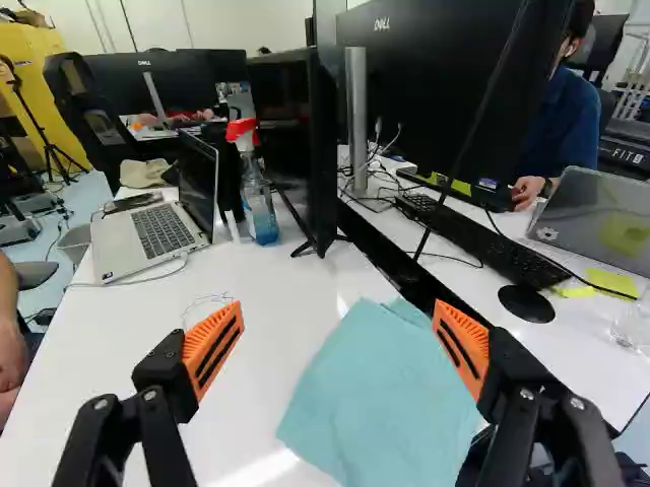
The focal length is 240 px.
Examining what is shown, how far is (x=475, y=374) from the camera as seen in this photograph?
0.124 meters

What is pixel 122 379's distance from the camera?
13.30 inches

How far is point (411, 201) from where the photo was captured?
0.721 metres

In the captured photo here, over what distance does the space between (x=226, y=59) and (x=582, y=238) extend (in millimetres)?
3046

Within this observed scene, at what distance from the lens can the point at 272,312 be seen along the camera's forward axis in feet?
1.429

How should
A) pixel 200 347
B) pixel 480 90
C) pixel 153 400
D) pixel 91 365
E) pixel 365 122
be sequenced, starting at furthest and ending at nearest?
pixel 365 122 > pixel 480 90 > pixel 91 365 > pixel 200 347 > pixel 153 400

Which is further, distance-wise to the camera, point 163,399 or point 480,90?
point 480,90

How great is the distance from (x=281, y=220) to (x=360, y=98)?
0.401 m

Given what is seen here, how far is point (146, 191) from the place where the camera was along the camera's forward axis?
84.7 cm

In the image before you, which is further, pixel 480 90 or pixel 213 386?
pixel 480 90

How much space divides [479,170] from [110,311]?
77.3cm

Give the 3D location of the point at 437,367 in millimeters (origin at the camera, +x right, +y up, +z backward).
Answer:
(146, -163, -344)

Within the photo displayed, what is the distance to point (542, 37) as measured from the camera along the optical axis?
1.143 ft

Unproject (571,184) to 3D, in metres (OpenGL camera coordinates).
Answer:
(0.461, 0.134, -0.463)

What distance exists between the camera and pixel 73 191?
278.6cm

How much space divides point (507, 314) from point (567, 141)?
733mm

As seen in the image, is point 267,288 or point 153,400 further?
point 267,288

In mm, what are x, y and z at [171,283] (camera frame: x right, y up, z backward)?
(-333, -63, -494)

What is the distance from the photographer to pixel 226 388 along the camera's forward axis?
1.095 ft

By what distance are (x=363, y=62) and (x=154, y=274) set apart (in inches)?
28.34

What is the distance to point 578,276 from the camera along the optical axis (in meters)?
0.486

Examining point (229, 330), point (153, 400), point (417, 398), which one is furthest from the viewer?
point (417, 398)

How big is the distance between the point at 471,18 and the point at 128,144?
1556 mm
